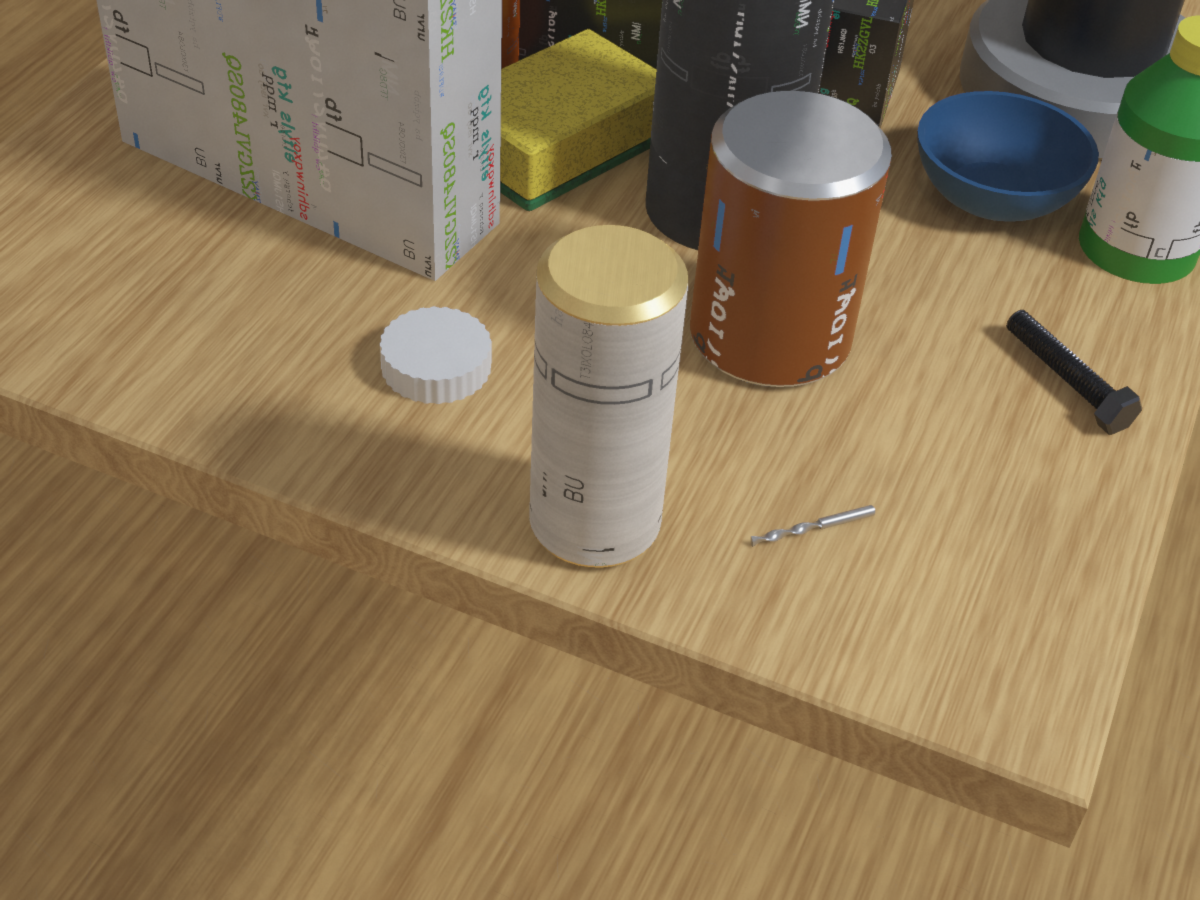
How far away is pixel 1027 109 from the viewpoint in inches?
33.64

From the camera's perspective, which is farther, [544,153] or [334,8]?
[544,153]

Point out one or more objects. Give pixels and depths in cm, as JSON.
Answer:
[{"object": "can", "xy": [604, 392], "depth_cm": 58.7}, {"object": "bowl", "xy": [1005, 154], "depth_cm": 86.1}]

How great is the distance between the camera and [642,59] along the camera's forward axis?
88.2cm

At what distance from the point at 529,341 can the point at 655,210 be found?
0.350ft

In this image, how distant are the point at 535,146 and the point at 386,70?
10.6 cm

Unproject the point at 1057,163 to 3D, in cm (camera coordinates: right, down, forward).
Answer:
(23.2, -14.5, 84.7)

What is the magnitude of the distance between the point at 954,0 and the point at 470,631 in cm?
85.8

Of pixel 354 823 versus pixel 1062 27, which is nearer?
pixel 1062 27

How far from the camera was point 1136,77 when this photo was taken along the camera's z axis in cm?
76.9

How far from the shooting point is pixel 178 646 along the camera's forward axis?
1.607 metres

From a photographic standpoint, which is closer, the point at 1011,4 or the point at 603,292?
the point at 603,292

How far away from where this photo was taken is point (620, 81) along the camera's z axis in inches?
33.02

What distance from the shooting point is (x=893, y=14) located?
828mm

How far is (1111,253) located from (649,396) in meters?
0.316

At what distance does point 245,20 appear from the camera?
73.9 cm

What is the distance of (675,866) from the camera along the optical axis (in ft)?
4.806

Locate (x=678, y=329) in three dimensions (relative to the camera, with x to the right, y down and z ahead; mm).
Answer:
(28, -42, 586)
